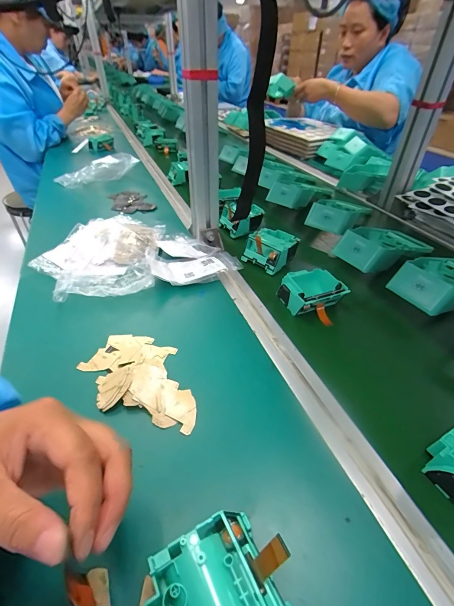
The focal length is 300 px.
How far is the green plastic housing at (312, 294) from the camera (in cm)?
44.5
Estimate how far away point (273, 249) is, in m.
0.510
